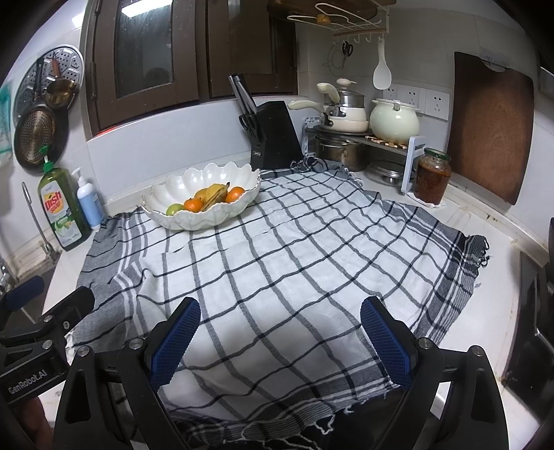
Question: If I'm looking through this camera, how far away is the point at (287,172)?
Answer: roughly 25.1 inches

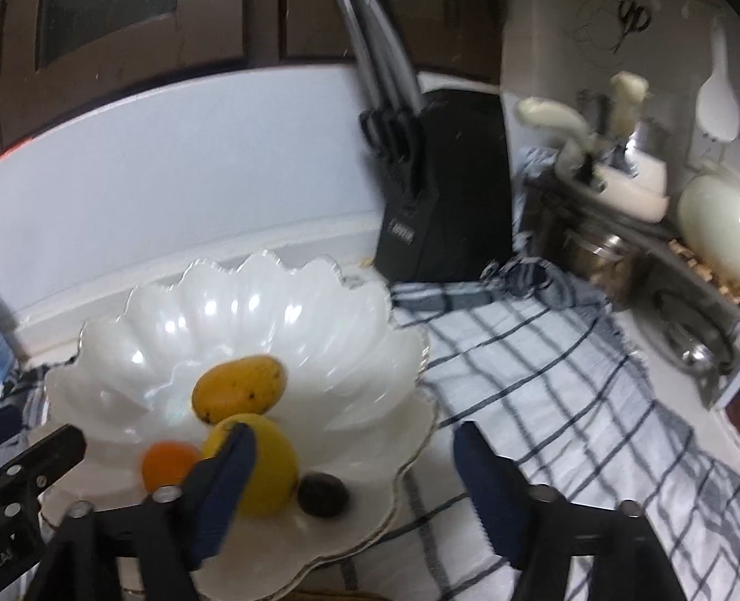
Question: If I'm looking through this camera, how far away is the point at (107,147)?
Answer: roughly 9.2 inches

